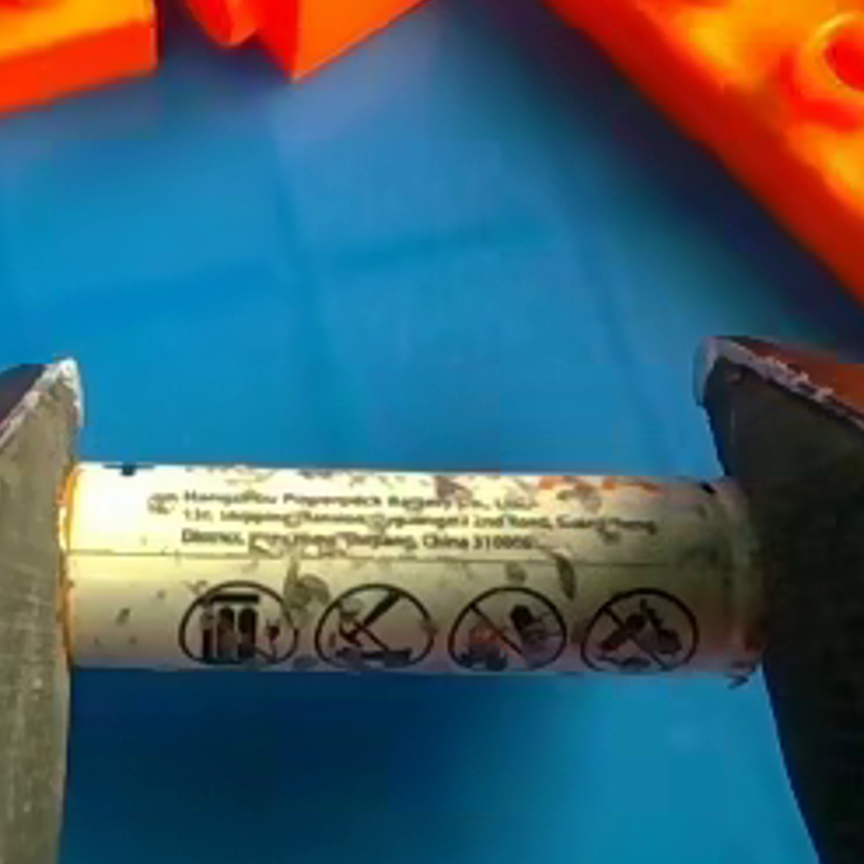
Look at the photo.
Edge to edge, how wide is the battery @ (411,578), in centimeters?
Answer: Somewhere near 1.3 centimeters.
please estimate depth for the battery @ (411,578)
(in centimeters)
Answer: The camera is 9.1 centimeters from the battery @ (411,578).
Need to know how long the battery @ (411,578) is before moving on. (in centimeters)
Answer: around 4.6 centimeters
